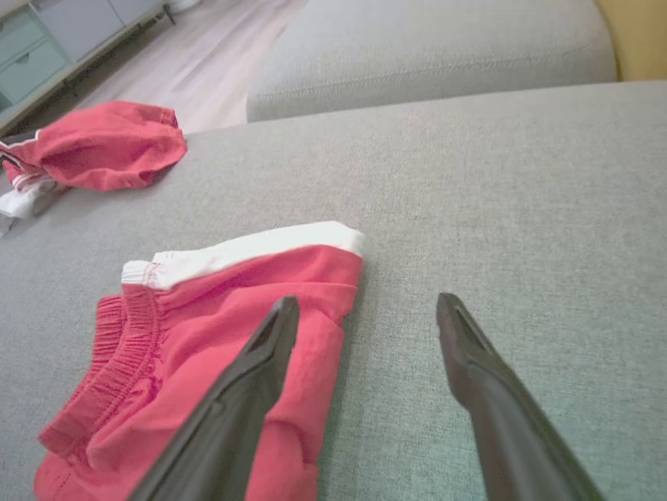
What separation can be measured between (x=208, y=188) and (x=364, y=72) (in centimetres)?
30.8

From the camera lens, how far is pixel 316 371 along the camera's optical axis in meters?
0.15

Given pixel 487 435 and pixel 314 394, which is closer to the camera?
pixel 487 435

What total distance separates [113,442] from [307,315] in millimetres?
103

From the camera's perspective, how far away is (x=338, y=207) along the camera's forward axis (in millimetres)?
258

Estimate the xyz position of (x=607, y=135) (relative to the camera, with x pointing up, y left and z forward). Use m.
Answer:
(0.083, -0.195, 0.231)

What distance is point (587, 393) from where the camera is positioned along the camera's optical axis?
13.5 cm

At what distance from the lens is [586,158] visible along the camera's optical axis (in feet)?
0.72

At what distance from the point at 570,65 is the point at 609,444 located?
0.47 meters

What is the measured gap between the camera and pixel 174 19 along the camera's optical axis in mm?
2879

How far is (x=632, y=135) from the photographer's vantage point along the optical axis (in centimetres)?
22.5

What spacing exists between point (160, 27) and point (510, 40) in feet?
10.55

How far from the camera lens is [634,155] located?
21.1 cm

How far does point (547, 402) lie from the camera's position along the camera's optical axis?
0.14 m

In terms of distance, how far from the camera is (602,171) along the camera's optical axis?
210mm

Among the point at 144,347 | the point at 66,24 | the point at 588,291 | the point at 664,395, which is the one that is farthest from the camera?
the point at 66,24

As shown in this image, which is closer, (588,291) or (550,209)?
(588,291)

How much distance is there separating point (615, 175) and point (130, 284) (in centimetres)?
30.0

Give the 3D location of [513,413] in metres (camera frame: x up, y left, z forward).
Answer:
(-0.032, -0.036, 0.062)

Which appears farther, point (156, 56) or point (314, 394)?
point (156, 56)

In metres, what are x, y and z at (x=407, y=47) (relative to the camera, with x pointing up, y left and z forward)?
(0.283, -0.104, 0.491)

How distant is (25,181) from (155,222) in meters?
0.23

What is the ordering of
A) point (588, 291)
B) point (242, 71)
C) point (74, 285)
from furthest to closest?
point (242, 71), point (74, 285), point (588, 291)
